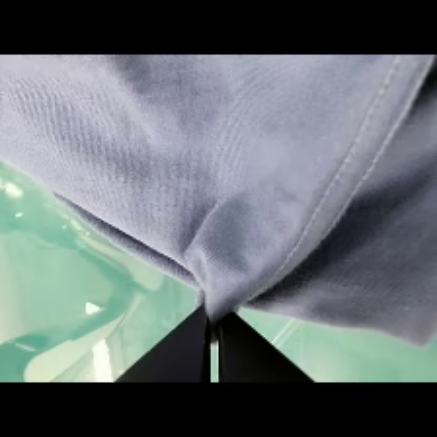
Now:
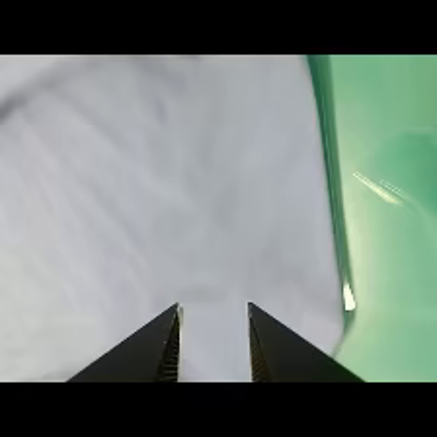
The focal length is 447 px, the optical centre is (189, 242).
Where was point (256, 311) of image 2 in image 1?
on the gripper
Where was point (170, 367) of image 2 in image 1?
on the gripper
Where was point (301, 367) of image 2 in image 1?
on the gripper
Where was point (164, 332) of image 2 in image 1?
on the gripper
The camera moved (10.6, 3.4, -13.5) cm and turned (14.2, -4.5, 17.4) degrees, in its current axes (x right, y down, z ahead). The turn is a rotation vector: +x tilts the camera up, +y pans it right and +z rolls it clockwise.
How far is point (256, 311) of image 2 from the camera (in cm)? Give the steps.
Match in image 1: it moves with the camera, so can't triangulate
Depth by eye ≈ 14.9 cm
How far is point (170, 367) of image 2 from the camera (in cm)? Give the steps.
Match in image 1: it moves with the camera, so can't triangulate
Depth by eye ≈ 14.1 cm
